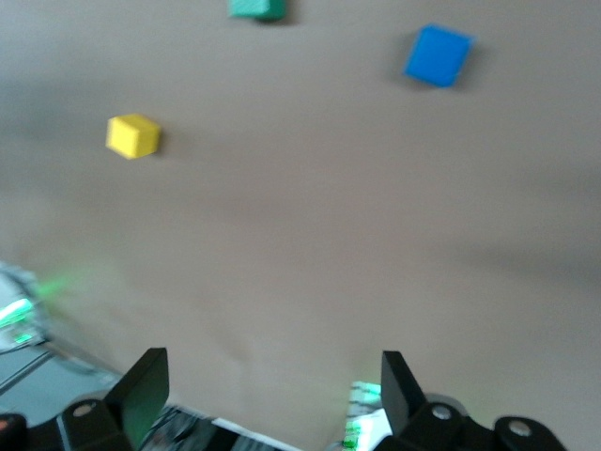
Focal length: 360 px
Which is nearer in depth, point (436,174) or point (135,163)?
point (436,174)

Which is nearer in depth, point (576,293) or point (334,297)?
point (576,293)

Which is nearer in depth, point (340,295) or point (517,292)?
point (517,292)

